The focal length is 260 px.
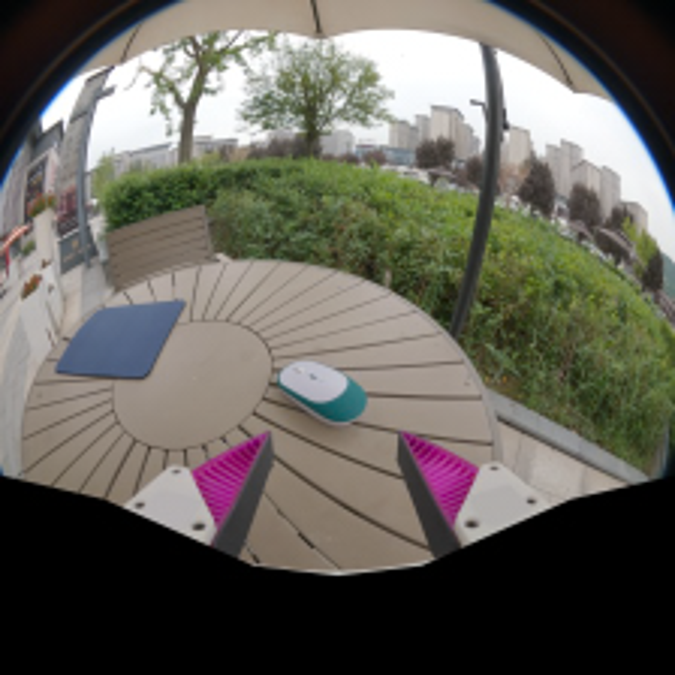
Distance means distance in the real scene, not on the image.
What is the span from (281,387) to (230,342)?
0.13 meters

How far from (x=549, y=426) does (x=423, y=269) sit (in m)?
1.24

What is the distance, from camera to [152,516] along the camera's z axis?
0.183 ft

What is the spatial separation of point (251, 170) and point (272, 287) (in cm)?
356.8

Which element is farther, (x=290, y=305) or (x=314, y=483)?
(x=290, y=305)

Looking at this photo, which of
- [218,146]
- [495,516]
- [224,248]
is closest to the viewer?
[495,516]

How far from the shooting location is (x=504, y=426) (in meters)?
1.16

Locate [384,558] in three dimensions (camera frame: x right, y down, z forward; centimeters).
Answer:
(3.7, 17.7, 14.9)

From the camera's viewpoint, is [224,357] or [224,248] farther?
[224,248]

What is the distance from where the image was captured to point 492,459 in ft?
0.74

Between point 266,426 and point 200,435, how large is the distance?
73 millimetres

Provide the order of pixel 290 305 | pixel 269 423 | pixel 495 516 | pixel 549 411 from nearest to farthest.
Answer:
pixel 495 516 < pixel 269 423 < pixel 290 305 < pixel 549 411

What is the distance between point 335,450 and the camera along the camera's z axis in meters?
0.24

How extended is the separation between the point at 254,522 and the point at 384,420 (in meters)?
0.17

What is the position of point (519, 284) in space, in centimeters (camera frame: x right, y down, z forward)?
(104.8, -29.8, 123.3)

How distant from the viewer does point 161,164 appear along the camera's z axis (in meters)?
3.09

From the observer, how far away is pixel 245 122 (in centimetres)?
375.0

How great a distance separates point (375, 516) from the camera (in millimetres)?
183

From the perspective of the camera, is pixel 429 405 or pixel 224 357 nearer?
pixel 429 405

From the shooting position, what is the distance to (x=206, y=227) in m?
0.95

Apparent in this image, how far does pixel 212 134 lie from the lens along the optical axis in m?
3.45

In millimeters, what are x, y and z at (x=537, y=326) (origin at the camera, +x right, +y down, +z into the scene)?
(1168, -56, 1210)

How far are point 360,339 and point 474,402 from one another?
185mm
